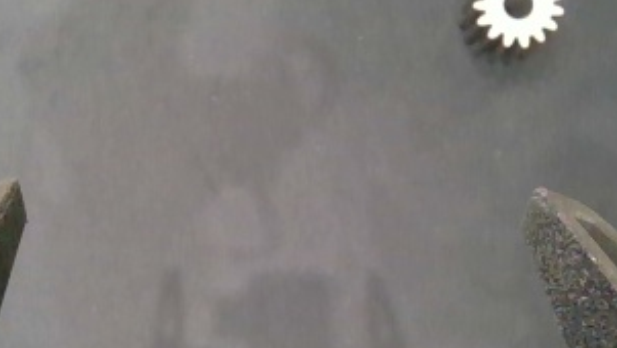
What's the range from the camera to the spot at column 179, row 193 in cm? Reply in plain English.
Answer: Close to 34.7 cm.
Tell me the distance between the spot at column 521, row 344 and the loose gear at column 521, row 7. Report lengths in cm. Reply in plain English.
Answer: They're about 17.1 cm apart.
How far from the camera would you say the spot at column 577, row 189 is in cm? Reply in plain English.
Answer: Maybe 36.3 cm.
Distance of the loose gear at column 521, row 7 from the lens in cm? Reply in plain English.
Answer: About 35.4 cm.
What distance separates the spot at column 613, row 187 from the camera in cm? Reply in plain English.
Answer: Estimated at 36.5 cm.
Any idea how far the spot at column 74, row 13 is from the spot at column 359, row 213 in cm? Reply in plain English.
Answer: My estimate is 18.7 cm.
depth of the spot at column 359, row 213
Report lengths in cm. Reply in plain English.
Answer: Approximately 35.3 cm.
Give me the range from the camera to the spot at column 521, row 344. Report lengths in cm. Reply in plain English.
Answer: I'd estimate 35.2 cm.
